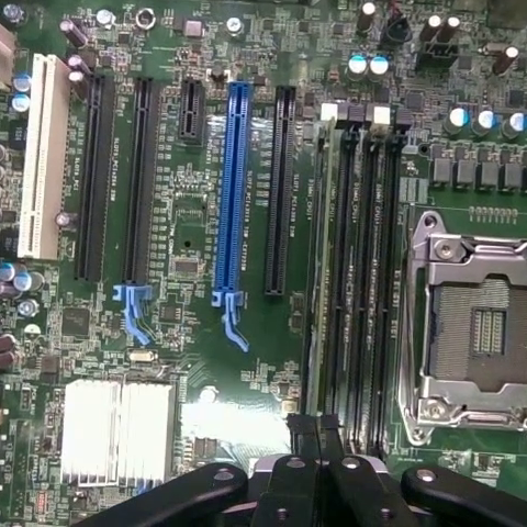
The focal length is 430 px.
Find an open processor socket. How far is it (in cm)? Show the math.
Location: (485, 329)
Edges: (490, 427), (500, 238)
Size in the image = sqrt((500 - 490)^2 + (427 - 238)^2) = 189 px
Physical size ≈ 8.2 cm
Distance = focal length * physical size / size in the image = 430 * 8.2 / 189 = 18.7 cm
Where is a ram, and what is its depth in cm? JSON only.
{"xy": [323, 276], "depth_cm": 18.9}
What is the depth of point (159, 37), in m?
0.19
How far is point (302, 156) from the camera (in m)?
0.19
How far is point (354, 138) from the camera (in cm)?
18.1
